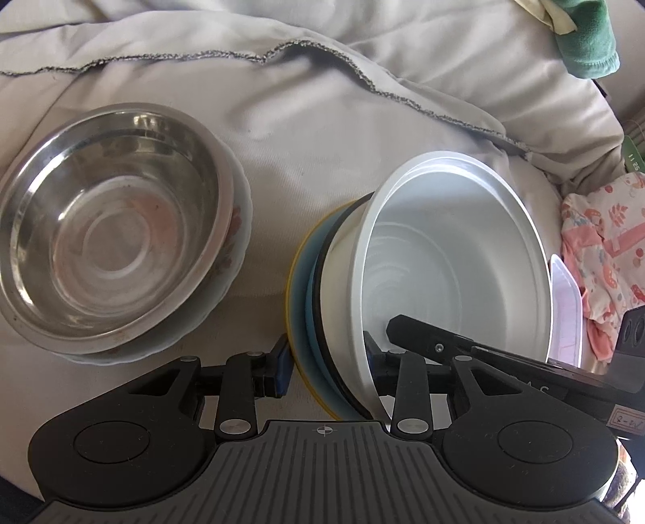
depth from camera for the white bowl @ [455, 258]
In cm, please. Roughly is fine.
18 centimetres
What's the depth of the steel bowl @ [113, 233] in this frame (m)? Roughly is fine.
0.18 metres
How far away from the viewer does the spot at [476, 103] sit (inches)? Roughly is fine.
18 inches
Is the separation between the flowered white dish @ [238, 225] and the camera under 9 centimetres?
No
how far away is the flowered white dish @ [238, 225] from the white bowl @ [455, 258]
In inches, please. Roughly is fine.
5 inches
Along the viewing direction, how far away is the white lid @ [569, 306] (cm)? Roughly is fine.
34 centimetres
